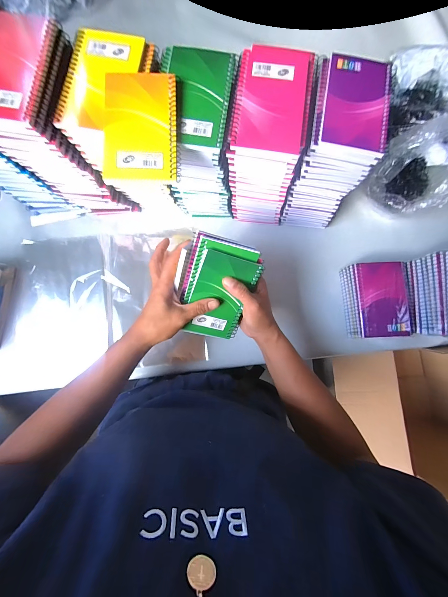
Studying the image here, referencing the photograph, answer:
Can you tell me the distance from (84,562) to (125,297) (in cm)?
38.1

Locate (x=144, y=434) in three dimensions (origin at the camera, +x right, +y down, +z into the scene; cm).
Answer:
(-7.8, 13.4, 24.3)

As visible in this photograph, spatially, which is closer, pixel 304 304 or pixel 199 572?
pixel 199 572

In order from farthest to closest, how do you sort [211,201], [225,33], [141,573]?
[225,33] → [211,201] → [141,573]

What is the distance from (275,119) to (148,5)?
1.885 feet

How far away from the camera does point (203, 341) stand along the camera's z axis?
465 millimetres

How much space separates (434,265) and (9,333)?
751 millimetres

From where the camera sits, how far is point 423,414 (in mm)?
845

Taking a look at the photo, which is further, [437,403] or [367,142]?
[437,403]

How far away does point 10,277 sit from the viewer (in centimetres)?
46.1

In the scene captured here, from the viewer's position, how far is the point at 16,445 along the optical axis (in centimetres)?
27.6

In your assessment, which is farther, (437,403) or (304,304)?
(437,403)

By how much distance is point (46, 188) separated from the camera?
1.353ft

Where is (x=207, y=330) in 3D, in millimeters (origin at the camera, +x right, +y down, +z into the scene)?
(-26, 49, 383)

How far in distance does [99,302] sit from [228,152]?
1.128ft

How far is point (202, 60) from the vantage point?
1.006ft

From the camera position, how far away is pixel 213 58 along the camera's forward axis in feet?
1.01

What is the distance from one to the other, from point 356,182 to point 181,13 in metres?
0.60

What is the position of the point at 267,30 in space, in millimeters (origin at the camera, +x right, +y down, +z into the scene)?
(99, -607, 562)

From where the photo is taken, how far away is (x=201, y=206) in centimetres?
46.4

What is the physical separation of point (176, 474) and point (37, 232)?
0.51 metres

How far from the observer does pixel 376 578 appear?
15.3 centimetres

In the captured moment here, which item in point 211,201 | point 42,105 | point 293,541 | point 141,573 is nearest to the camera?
point 141,573
